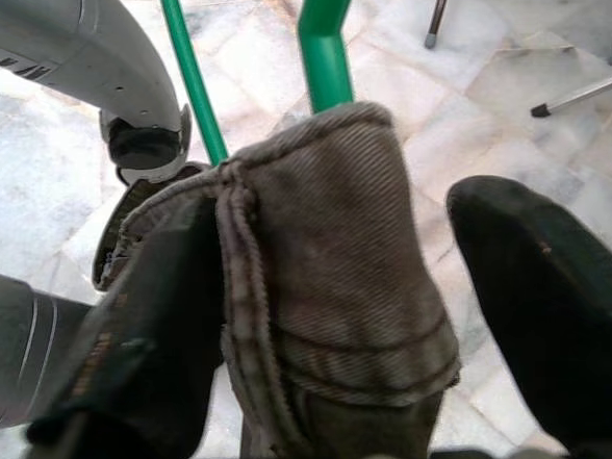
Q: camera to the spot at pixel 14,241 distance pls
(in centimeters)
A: 80.8 centimeters
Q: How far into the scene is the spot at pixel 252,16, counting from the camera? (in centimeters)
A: 98.3 centimeters
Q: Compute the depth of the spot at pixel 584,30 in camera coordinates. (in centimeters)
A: 101.5 centimeters
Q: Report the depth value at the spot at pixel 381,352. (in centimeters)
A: 7.5 centimeters
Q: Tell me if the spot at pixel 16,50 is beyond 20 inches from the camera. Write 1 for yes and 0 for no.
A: 0
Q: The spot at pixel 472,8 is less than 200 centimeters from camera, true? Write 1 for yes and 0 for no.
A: 1
